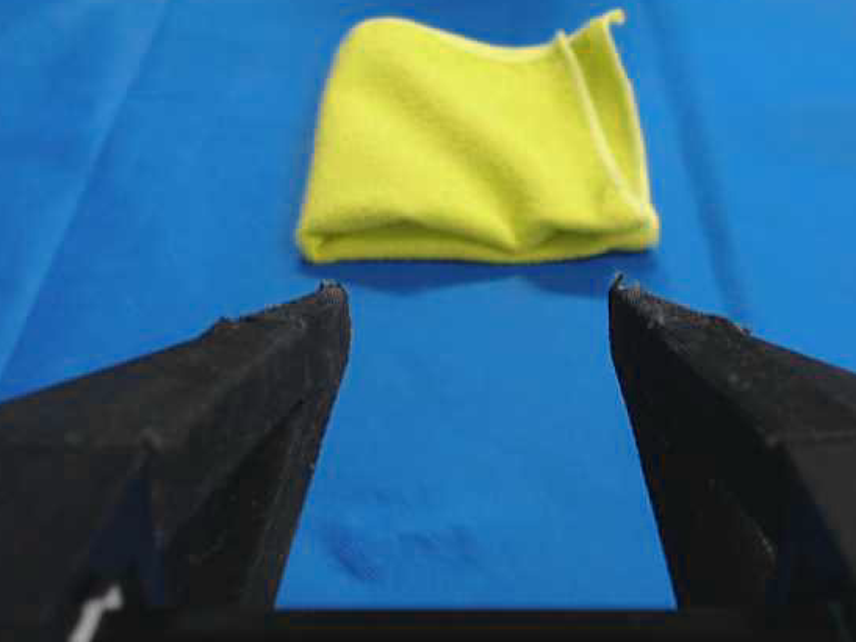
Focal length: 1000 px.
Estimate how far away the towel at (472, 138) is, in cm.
44.3
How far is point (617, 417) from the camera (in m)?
0.36
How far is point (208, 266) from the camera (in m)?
0.41
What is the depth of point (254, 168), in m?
0.46
